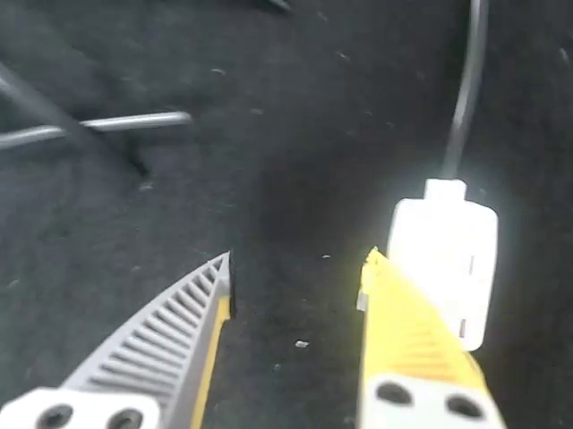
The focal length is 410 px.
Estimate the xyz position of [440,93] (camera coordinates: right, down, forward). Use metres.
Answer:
(0.056, -0.039, 0.139)

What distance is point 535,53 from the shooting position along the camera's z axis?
0.140m

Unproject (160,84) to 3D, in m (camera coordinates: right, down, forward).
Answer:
(-0.038, -0.041, 0.135)

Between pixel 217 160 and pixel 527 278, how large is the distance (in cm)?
12.3

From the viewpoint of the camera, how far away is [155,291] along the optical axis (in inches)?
5.76

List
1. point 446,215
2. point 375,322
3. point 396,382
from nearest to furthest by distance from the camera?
point 396,382 → point 375,322 → point 446,215

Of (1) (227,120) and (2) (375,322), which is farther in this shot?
(1) (227,120)

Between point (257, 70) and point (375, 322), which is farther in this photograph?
point (257, 70)

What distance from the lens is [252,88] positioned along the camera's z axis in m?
0.136

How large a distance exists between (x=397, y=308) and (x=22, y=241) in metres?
0.125

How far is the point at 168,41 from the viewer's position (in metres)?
0.133

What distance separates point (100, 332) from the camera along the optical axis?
14.8 centimetres

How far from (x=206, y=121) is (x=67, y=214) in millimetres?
58

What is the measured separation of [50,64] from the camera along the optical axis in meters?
0.133

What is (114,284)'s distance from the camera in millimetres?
145

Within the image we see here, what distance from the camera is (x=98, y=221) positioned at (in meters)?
0.141

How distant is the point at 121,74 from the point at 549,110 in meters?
0.147

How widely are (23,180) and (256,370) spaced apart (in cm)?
10.6

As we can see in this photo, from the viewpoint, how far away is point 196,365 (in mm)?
88

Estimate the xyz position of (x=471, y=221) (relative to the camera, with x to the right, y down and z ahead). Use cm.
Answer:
(5.9, 0.4, 12.4)

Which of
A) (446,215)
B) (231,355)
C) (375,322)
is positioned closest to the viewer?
(375,322)
